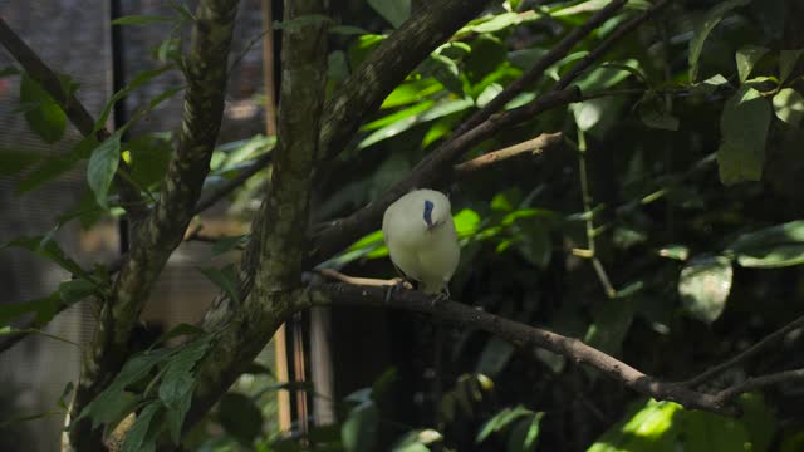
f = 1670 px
1. Given the sunlit leaf seen at (705, 286) and the diagonal branch seen at (518, 337), return the one closer to the camera.
the diagonal branch
2. Determine whether the dark leaf seen at (744, 137) is wider than 10 cm. Reply YES or NO.
NO
3. Please estimate the real-world length of the diagonal branch seen at (518, 337), taking its longest visible dimension. Give it in centimetres.
53 cm
